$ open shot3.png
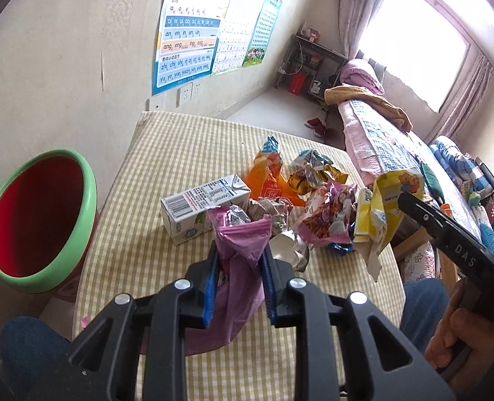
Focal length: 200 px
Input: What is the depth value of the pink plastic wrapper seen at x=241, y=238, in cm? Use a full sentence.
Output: The distance between the camera and the pink plastic wrapper seen at x=241, y=238 comes out to 10 cm.
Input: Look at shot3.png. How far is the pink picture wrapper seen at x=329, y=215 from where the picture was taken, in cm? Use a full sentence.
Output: Seen from the camera, the pink picture wrapper seen at x=329, y=215 lies at a depth of 22 cm.
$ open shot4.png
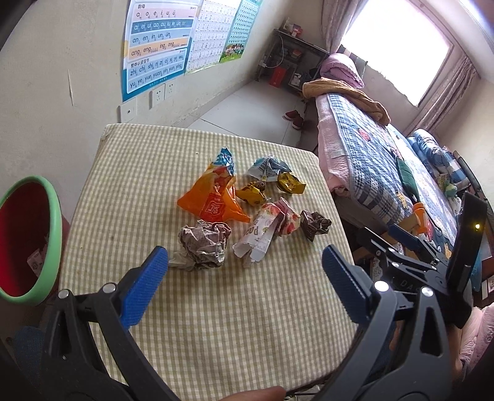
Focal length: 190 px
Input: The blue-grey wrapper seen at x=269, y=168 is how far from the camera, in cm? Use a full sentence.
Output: Relative to the camera, the blue-grey wrapper seen at x=269, y=168 sits at a depth of 37 cm.
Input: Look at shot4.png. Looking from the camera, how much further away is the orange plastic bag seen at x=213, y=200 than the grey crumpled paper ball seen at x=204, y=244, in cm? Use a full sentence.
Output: The depth of the orange plastic bag seen at x=213, y=200 exceeds that of the grey crumpled paper ball seen at x=204, y=244 by 8 cm.
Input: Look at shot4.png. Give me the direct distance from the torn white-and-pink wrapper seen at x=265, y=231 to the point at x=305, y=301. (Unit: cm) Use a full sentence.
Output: The distance from the torn white-and-pink wrapper seen at x=265, y=231 to the point at x=305, y=301 is 14 cm.
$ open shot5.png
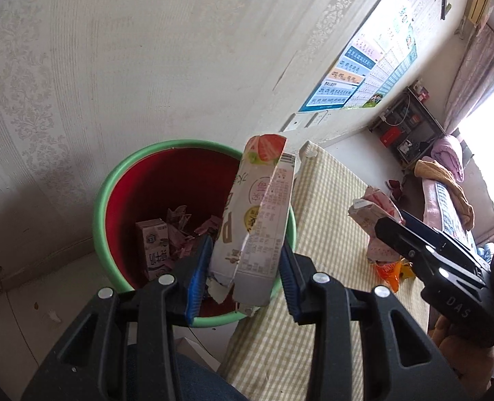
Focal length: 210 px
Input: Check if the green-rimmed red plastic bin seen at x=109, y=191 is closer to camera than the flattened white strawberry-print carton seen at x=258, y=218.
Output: no
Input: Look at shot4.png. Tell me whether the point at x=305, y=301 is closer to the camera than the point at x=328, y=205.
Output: yes
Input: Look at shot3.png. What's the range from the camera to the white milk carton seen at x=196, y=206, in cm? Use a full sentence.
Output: Measured from the camera, the white milk carton seen at x=196, y=206 is 22 cm away.
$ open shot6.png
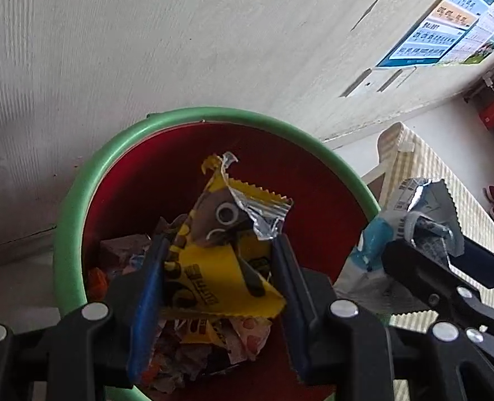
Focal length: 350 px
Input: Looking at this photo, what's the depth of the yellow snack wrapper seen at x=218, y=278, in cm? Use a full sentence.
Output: The range from the camera to the yellow snack wrapper seen at x=218, y=278 is 10 cm.
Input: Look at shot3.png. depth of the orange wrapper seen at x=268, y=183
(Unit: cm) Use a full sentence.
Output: The orange wrapper seen at x=268, y=183 has a depth from the camera of 31 cm.
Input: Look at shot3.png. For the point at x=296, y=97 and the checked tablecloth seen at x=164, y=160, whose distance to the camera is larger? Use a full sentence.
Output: Looking at the point at x=296, y=97 and the checked tablecloth seen at x=164, y=160, the one further back is the point at x=296, y=97.
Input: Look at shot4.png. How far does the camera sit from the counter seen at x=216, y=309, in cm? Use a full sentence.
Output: The counter seen at x=216, y=309 appears at a camera distance of 23 cm.
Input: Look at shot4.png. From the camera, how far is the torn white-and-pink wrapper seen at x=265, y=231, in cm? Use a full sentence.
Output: The torn white-and-pink wrapper seen at x=265, y=231 has a depth from the camera of 28 cm.
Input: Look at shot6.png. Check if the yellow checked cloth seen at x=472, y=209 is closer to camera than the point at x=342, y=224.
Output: no
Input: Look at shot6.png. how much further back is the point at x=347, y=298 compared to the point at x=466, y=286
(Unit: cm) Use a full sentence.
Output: The distance from the camera to the point at x=347, y=298 exceeds that to the point at x=466, y=286 by 5 cm.
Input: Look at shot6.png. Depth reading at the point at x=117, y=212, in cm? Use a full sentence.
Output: The scene depth at the point at x=117, y=212 is 31 cm.
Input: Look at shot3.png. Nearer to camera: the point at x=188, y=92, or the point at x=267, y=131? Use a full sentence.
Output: For the point at x=188, y=92 versus the point at x=267, y=131, closer to the camera is the point at x=267, y=131.
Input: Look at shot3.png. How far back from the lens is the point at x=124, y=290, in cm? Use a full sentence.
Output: Seen from the camera, the point at x=124, y=290 lies at a depth of 18 cm.
